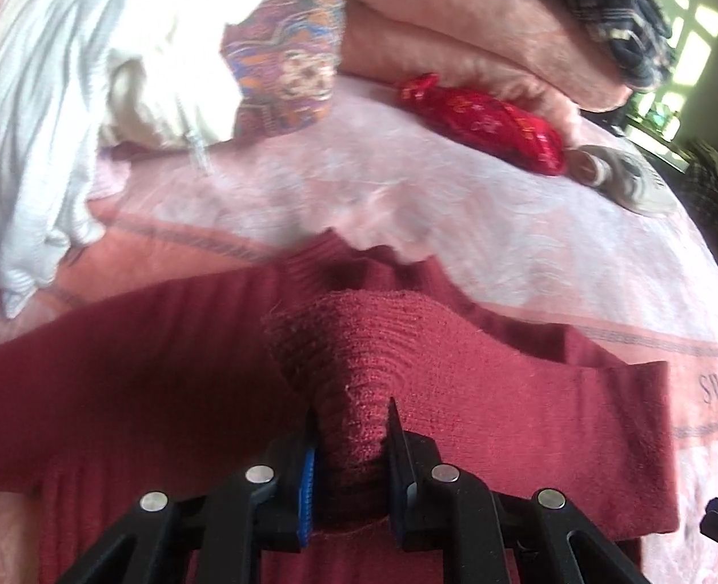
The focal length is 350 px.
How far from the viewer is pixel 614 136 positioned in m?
0.706

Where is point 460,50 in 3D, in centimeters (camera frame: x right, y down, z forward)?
(18.1, -42.9, 49.6)

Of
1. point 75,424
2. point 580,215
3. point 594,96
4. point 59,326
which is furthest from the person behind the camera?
point 594,96

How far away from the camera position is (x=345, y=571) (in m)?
0.159

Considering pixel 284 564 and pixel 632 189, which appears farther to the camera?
pixel 632 189

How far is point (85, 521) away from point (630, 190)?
776mm

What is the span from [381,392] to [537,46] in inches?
24.30

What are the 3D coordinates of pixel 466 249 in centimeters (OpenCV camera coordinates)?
(11.0, -4.4, 34.5)

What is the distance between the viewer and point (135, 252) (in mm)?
296

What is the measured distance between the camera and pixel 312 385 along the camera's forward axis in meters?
0.121

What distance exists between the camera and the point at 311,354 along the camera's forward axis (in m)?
0.129

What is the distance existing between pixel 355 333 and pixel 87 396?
0.221 metres

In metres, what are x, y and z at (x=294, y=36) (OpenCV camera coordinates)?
(-0.067, -0.279, 0.303)

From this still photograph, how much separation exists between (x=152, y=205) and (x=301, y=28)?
0.260m

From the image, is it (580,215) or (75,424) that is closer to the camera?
(75,424)

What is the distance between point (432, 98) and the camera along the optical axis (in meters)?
0.511

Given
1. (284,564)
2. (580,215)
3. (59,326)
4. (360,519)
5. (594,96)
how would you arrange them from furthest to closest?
(594,96) > (580,215) > (59,326) > (284,564) > (360,519)

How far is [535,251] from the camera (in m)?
0.354

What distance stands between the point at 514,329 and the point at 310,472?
24.4 cm

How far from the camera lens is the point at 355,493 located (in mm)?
90

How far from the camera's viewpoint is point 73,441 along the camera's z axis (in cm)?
17.1

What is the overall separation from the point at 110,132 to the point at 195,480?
0.320 m

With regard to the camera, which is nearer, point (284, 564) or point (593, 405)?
point (284, 564)
